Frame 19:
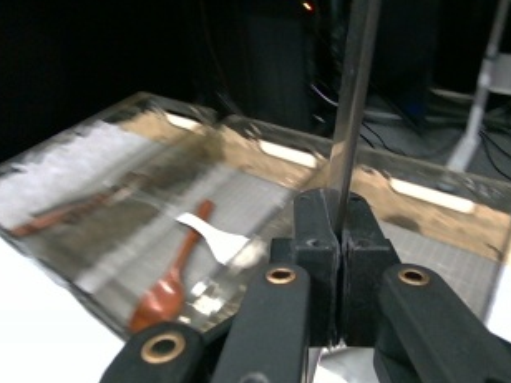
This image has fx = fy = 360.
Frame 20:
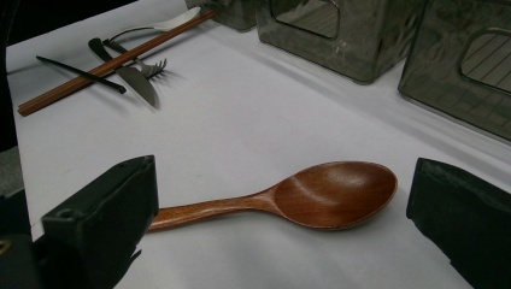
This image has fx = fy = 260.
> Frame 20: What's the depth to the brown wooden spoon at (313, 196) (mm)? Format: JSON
{"value_mm": 146}
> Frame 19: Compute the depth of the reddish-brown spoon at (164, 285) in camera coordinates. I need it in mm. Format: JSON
{"value_mm": 338}
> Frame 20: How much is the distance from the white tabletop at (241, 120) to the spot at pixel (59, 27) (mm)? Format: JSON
{"value_mm": 479}
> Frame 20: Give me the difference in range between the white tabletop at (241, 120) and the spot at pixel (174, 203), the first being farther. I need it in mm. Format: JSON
{"value_mm": 43}
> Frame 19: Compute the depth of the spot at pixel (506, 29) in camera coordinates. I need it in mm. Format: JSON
{"value_mm": 1349}
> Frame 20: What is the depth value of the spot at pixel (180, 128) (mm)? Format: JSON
{"value_mm": 222}
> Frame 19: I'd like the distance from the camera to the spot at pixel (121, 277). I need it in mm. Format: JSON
{"value_mm": 383}
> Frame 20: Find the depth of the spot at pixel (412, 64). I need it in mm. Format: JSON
{"value_mm": 184}
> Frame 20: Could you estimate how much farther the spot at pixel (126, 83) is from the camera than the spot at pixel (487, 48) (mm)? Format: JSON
{"value_mm": 60}
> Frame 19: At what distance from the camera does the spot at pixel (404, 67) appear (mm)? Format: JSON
{"value_mm": 1367}
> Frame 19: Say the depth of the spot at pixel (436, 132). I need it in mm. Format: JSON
{"value_mm": 1545}
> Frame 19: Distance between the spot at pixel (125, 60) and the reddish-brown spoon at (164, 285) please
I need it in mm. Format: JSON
{"value_mm": 1134}
